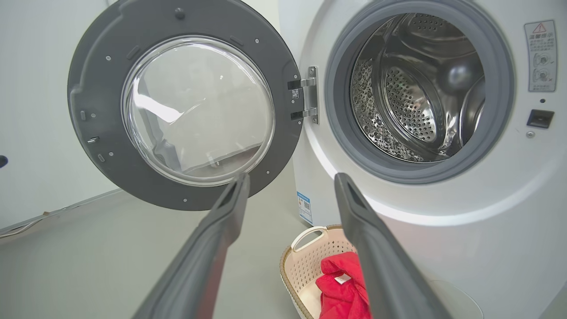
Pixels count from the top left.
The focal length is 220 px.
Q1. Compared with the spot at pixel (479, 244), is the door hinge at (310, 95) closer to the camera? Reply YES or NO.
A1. NO.

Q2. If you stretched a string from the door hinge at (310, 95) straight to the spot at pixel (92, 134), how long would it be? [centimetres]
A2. 44.5 centimetres.

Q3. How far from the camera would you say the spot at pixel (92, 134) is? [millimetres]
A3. 368 millimetres.

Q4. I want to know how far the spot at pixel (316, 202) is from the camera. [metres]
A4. 0.672 metres.

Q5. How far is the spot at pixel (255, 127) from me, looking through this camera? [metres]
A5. 0.487 metres.

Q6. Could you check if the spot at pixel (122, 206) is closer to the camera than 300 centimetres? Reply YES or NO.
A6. YES.

